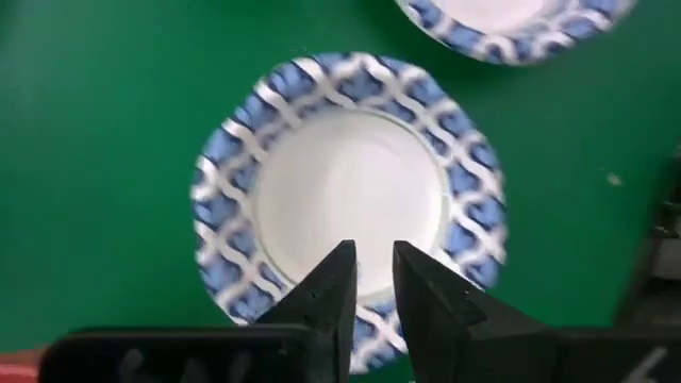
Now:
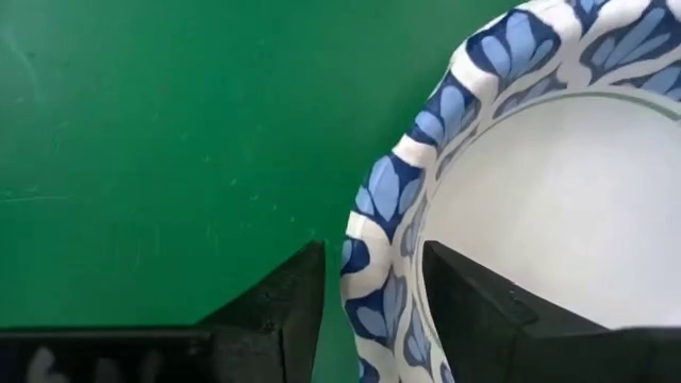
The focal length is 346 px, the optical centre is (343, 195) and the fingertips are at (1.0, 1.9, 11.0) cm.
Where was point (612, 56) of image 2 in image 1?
[355, 91]
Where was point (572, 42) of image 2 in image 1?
[323, 81]
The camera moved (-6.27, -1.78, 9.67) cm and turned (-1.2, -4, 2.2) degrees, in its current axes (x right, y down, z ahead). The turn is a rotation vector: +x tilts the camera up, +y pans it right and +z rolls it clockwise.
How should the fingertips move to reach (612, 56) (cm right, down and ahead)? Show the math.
Same point in image 1: (355, 91)
Lens distortion: small
Without the rotation = (355, 91) rotated by (1.2, 4, -2.2) degrees = (375, 82)
Shift in x = 375 − 612 = -237 px
Pixels from centre = 375 − 343 = 32 px
Depth = (focal length × move right − pixels from centre × move ahead) ÷ shift = (346 × (-6.27) − 32 × 9.67) ÷ (-237) = (-2169.42 − 309.44) ÷ (-237) = -2478.86 ÷ (-237) = 10.5 cm
Right of the camera ≈ 8.3 cm
Down from the camera ≈ -4.3 cm
Offset = (right, down, depth) − fingertips = (8.3, -4.3, 10.5) − (1.0, 1.9, 11.0) = (7.3, -6.2, -0.5) cm
Would the fingertips close on that exact spot? no
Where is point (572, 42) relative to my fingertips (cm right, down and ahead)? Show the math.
Same point in image 1: (323, 81)
Lens distortion: small
Without the rotation = (323, 81) rotated by (1.2, 4, -2.2) degrees = (343, 74)
Shift in x = 343 − 572 = -229 px
Pixels from centre = 343 − 343 = 0 px
Depth = (focal length × move right − pixels from centre × move ahead) ÷ shift = (346 × (-6.27) − 0 × 9.67) ÷ (-229) = (-2169.42 − 0) ÷ (-229) = -2169.42 ÷ (-229) = 9.5 cm
Right of the camera ≈ 6.4 cm
Down from the camera ≈ -4.3 cm
Offset = (right, down, depth) − fingertips = (6.4, -4.3, 9.5) − (1.0, 1.9, 11.0) = (5.4, -6.2, -1.5) cm
Would the fingertips close on that exact spot? no
